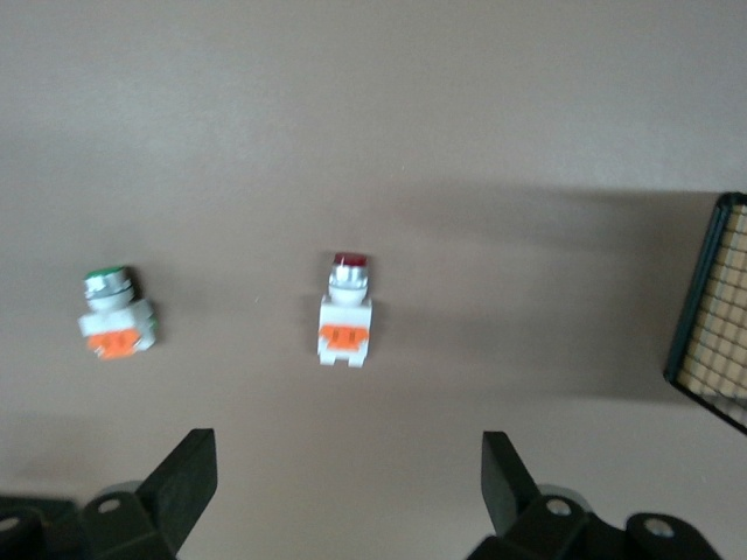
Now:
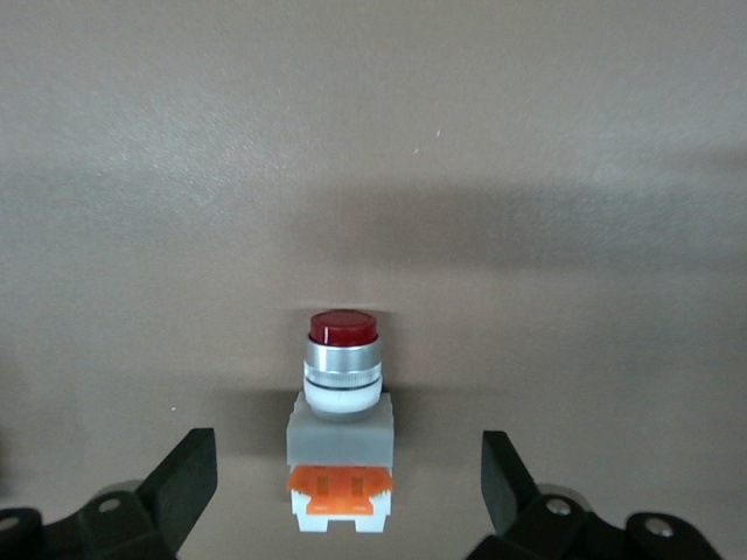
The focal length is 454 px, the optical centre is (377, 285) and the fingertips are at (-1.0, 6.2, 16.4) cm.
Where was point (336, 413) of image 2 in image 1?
[344, 300]
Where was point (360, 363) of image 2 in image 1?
[357, 277]
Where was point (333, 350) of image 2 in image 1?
[345, 270]
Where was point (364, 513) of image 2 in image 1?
[354, 352]
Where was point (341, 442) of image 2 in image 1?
[345, 315]
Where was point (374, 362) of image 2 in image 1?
[364, 277]
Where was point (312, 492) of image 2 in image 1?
[329, 338]
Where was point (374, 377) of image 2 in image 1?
[363, 285]
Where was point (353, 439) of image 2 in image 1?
[351, 313]
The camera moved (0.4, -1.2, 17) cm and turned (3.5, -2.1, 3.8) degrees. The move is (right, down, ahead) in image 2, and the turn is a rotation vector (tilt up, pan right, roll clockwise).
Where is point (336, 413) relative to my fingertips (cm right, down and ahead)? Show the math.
Same point in image 1: (344, 300)
Lens distortion: small
Corrected for the turn = (344, 300) rotated by (-3.5, 2.1, -3.8) degrees = (363, 329)
Disparity in y = 329 - 413 = -84 px
Pixels from centre = 329 - 285 = 44 px
Depth = (focal length · move down - pixels from centre · move ahead) / disparity = (454 · (-1.2) - 44 · 17) / (-84) = (-544.8 - 748) / (-84) = -1292.8 / (-84) = 15.4 cm
Right of the camera = (x - centre x) · depth / focal length = (336 - 377) · 15.4 / 454 = -1.4 cm
Down from the camera = (y - centre y) · depth / focal length = (413 - 285) · 15.4 / 454 = 4.3 cm
Offset = (right, down, depth) - fingertips = (-1.4, 4.3, 15.4) - (-1.0, 6.2, 16.4) = (-0.4, -1.9, -1.0) cm
Between the fingers? no
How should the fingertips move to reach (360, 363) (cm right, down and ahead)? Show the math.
Same point in image 1: (357, 277)
Lens distortion: small
Corrected for the turn = (357, 277) rotated by (-3.5, 2.1, -3.8) degrees = (374, 306)
Disparity in y = 306 - 363 = -57 px
Pixels from centre = 306 - 285 = 21 px
Depth = (focal length · move down - pixels from centre · move ahead) / disparity = (454 · (-1.2) - 21 · 17) / (-57) = (-544.8 - 357) / (-57) = -901.8 / (-57) = 15.8 cm
Right of the camera = (x - centre x) · depth / focal length = (360 - 377) · 15.8 / 454 = -0.6 cm
Down from the camera = (y - centre y) · depth / focal length = (363 - 285) · 15.8 / 454 = 2.7 cm
Offset = (right, down, depth) - fingertips = (-0.6, 2.7, 15.8) - (-1.0, 6.2, 16.4) = (0.4, -3.5, -0.6) cm
Between the fingers? no
